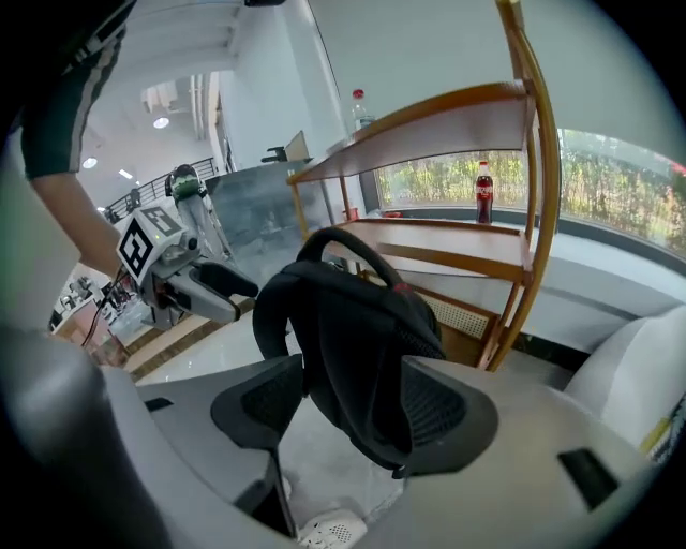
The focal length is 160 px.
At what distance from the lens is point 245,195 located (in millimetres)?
592

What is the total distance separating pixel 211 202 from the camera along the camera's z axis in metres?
0.516

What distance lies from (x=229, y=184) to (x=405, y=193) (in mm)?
967

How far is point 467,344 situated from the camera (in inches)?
20.75

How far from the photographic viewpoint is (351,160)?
1.347 ft

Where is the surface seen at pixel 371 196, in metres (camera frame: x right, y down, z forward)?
(0.173, -0.515, 0.998)

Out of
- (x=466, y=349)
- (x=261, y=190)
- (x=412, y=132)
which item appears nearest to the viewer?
(x=412, y=132)

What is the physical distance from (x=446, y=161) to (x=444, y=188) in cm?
14.6

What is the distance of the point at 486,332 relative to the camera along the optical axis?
479mm

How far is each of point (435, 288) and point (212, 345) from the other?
1.604 m

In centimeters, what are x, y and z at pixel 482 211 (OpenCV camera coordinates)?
(50.2, -23.0, 46.2)

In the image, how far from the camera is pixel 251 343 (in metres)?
1.060

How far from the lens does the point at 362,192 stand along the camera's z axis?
998 millimetres

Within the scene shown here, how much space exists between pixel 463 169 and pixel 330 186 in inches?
27.64

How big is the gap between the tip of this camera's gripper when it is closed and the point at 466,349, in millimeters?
683

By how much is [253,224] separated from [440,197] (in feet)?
3.234

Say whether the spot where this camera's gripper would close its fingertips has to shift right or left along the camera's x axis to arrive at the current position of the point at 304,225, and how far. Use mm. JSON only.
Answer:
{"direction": "left", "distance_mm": 152}

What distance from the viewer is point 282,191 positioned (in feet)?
2.251

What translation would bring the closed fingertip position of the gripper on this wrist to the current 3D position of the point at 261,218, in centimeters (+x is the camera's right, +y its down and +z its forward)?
(-37.1, -30.7, 55.0)

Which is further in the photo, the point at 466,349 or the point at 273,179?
the point at 273,179

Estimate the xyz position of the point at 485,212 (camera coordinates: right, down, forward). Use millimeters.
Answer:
(507, -225, 457)

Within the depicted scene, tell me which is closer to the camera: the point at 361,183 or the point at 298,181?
the point at 298,181

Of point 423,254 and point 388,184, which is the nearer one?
point 423,254

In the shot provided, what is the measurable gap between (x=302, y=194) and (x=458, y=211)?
31.90 inches

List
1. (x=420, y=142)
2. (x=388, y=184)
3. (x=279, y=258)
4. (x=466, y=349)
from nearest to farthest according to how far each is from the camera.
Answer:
(x=420, y=142), (x=466, y=349), (x=279, y=258), (x=388, y=184)

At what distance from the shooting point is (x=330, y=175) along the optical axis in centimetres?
58.2

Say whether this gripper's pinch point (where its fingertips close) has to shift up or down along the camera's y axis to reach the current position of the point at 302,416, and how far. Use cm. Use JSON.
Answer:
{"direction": "down", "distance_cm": 53.3}
